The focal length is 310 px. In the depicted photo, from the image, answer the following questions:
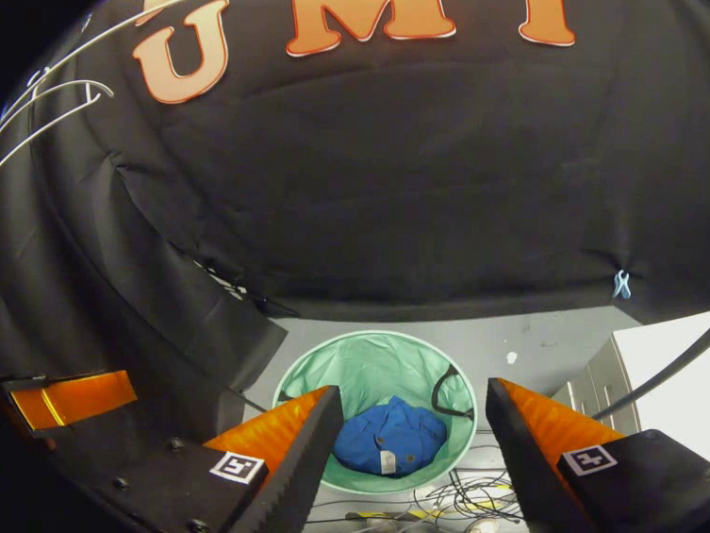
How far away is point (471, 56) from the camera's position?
0.455 meters

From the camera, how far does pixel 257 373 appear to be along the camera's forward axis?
47.67 inches

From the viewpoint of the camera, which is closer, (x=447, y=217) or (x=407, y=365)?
(x=407, y=365)

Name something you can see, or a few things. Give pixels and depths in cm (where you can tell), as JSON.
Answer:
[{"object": "hamper", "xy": [338, 360], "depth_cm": 68.8}, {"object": "shirt", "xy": [389, 438]}]

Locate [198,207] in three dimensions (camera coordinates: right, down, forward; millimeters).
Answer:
(-524, -214, 886)

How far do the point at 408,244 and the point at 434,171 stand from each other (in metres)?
0.285

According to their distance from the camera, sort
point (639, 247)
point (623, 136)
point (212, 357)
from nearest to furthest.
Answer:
point (623, 136)
point (639, 247)
point (212, 357)

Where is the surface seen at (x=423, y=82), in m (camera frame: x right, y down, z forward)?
(0.127, -0.447, 0.522)

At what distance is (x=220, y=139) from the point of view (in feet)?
2.237

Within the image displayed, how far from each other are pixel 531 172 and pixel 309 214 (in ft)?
2.038

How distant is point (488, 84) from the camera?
1.624ft

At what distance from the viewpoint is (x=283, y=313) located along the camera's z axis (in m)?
1.348

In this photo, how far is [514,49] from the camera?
1.370 ft

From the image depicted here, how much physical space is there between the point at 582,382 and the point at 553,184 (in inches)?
22.52

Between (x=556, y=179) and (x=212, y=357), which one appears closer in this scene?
(x=556, y=179)

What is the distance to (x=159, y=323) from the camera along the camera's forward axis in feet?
2.814

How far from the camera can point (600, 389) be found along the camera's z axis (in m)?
0.386

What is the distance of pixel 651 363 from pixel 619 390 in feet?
0.266
